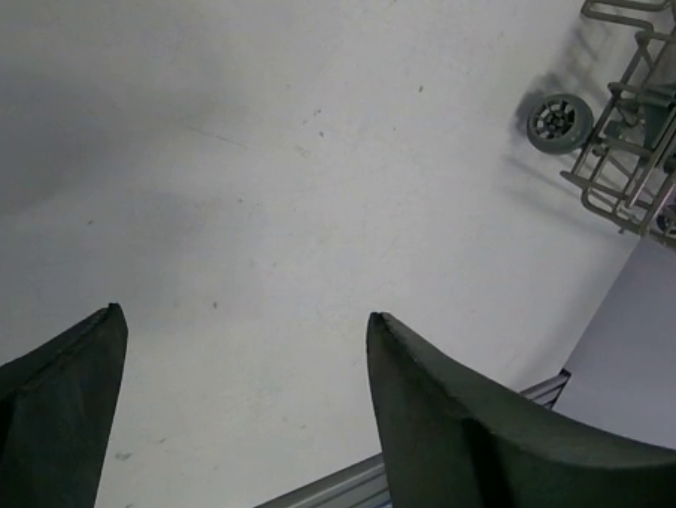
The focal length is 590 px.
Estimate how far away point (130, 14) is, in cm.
17.1
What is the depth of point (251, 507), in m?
0.380
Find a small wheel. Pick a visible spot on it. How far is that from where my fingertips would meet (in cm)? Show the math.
Where the fingertips would meet: pixel (244, 321), depth ≈ 14.9 cm
Small wheel: pixel (560, 124), depth ≈ 33.7 cm
Forward = object depth − fingertip depth = 33.7 − 14.9 = 18.8 cm
Right of the fingertips ≈ 17.5 cm
Down from the fingertips ≈ -9.1 cm
Total distance = √(forward² + right² + down²) = √(18.8² + 17.5² + (-9.1)²) = 27.2 cm
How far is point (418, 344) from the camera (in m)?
0.118
